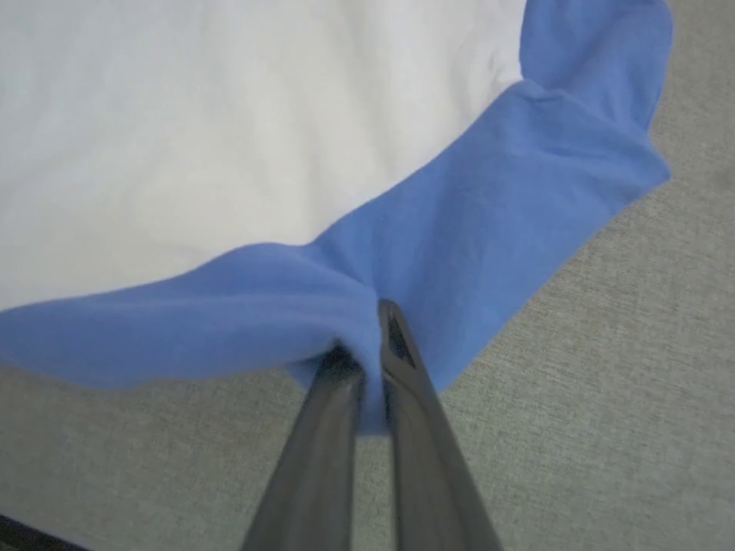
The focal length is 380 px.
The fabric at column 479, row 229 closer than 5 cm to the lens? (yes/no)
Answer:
No.
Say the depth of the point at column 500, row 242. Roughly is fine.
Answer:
The camera is 12 cm from the point at column 500, row 242.
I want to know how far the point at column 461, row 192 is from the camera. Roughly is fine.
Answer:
Maybe 13 cm.
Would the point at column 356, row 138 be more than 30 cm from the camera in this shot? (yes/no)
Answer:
No.
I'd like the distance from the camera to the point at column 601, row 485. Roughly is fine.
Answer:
I'd say 12 cm.
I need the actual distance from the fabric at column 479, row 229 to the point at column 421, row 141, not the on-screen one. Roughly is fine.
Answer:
Around 4 cm, point to point.
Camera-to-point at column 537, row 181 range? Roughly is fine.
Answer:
12 cm, roughly.
